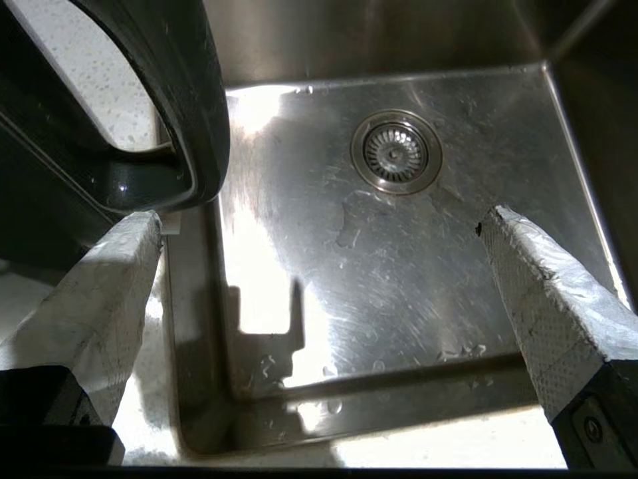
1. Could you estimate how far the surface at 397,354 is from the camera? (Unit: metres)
0.482 metres
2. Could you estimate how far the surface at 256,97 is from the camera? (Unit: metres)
0.542 metres
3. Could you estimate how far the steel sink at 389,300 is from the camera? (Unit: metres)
0.497 metres
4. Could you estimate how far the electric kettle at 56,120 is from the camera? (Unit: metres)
0.145 metres
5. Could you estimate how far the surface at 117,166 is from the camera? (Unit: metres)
0.180 metres
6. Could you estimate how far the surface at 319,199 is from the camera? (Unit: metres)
0.514 metres
